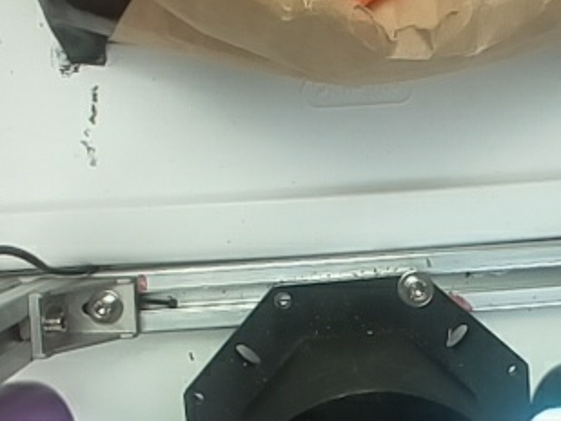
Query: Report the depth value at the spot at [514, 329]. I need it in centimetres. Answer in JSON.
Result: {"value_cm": 25.4}
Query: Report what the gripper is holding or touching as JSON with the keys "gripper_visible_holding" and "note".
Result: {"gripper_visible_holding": null, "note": "nothing can be seen held in a gripper"}
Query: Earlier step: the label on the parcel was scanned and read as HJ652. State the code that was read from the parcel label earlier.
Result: The parcel label was read as HJ652.
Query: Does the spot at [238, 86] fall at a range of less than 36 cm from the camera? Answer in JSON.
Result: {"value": true}
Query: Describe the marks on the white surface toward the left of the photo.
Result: There is a broken, roughly vertical line of small dark scuffs or smudges.
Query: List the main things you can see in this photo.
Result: There is a brown paper item, a white surface, metal rails with a corner bracket, a black plate with screws and holes, a black cable and a purple rounded object.
